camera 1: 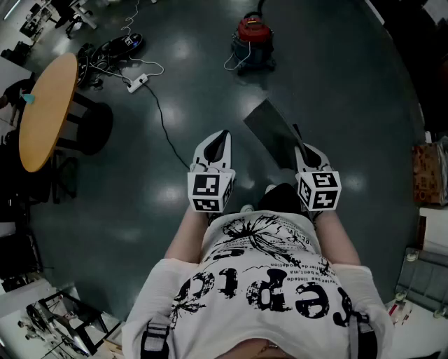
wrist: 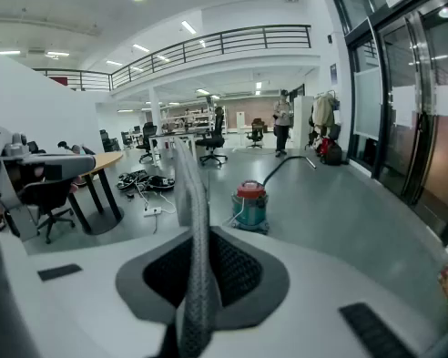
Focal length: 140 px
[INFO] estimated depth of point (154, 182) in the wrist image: 1.97 m
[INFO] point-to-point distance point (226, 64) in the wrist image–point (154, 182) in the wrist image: 3.77 m
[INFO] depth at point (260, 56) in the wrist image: 2.83 m
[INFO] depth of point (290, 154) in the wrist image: 3.47 m
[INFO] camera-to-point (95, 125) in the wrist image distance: 2.87 m
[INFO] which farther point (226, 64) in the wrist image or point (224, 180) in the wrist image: point (226, 64) in the wrist image
